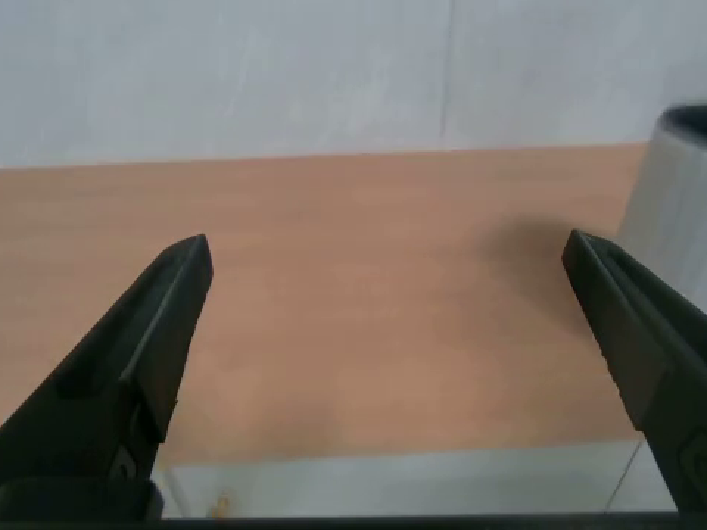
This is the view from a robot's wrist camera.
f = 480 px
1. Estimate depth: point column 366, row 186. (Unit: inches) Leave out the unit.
29.2
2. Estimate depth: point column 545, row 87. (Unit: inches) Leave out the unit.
32.4
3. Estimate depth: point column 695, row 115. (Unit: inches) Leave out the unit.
14.3
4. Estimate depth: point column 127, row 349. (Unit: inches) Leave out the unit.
3.4
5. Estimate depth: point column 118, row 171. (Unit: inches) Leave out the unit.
31.6
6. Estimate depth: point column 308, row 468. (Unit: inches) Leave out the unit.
14.3
